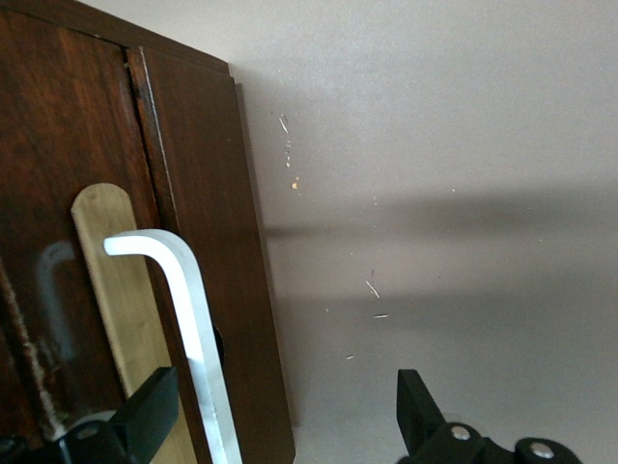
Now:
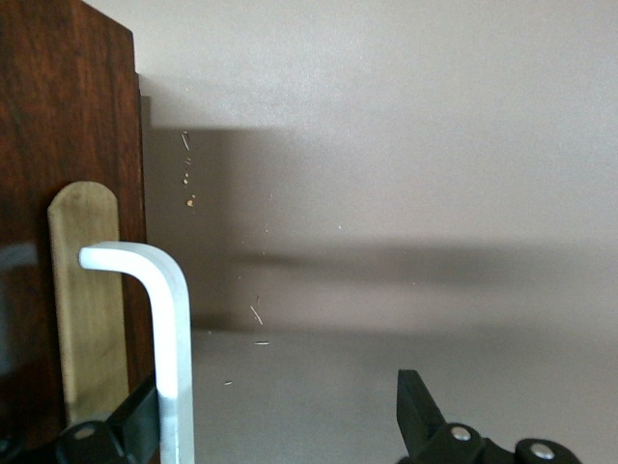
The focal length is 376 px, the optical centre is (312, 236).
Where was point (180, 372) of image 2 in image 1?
moved
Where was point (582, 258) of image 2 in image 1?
out of view
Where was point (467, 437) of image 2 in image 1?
on the gripper
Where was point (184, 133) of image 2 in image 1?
[281, 116]
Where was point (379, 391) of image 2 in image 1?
[508, 354]
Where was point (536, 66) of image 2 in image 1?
out of view
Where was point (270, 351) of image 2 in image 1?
[390, 323]
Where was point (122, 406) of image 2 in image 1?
on the gripper
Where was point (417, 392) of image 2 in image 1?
on the gripper
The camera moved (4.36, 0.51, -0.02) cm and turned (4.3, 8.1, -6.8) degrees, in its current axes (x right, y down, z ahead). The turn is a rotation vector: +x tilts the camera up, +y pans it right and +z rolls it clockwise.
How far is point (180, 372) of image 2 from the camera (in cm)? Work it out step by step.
Same point in image 1: it moved, so can't triangulate
Estimated depth ≈ 12.9 cm
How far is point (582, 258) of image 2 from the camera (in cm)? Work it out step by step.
Same point in image 1: out of view, so can't triangulate
Estimated depth ≈ 25.9 cm
